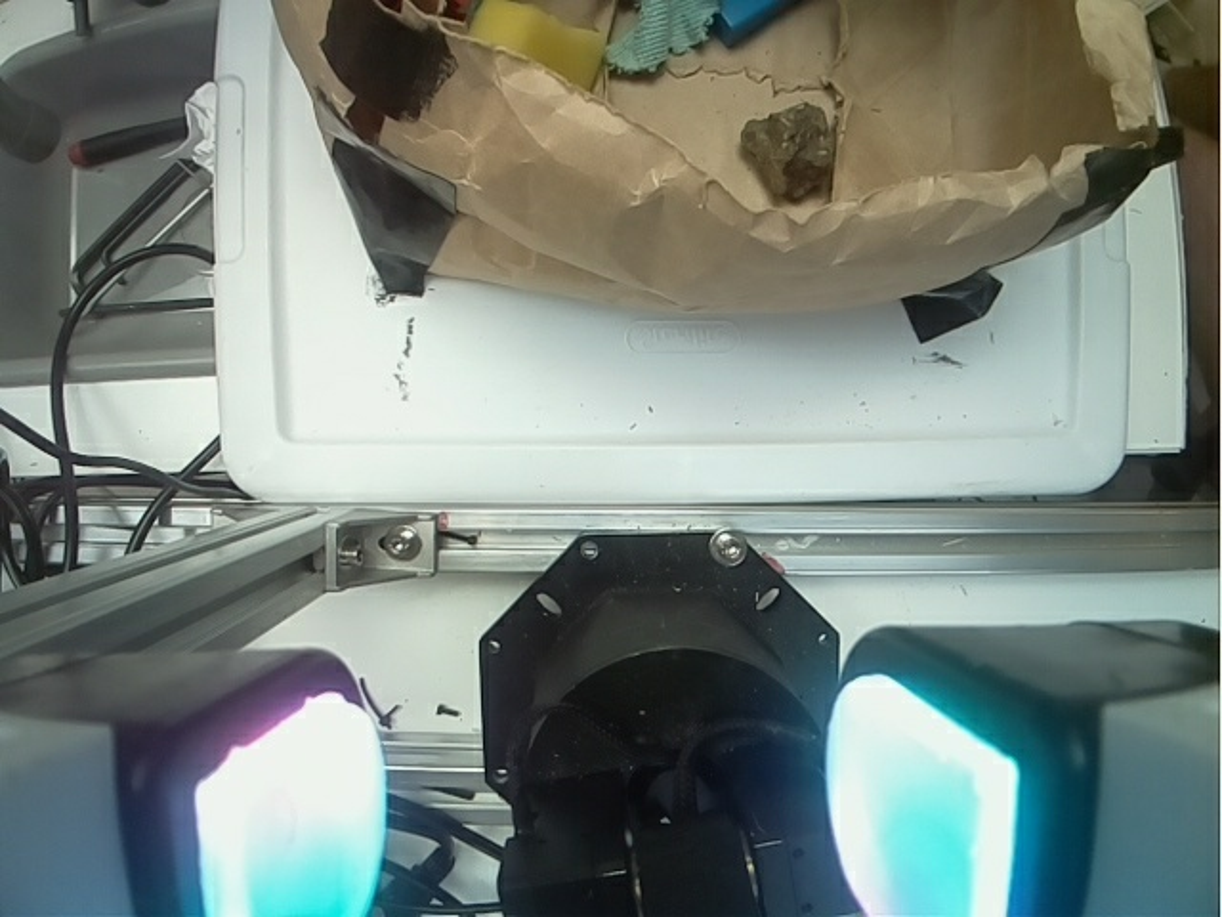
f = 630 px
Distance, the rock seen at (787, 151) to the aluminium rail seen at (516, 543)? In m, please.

about 0.203m

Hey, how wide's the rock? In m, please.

about 0.035m

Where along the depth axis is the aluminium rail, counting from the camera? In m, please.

about 0.280m

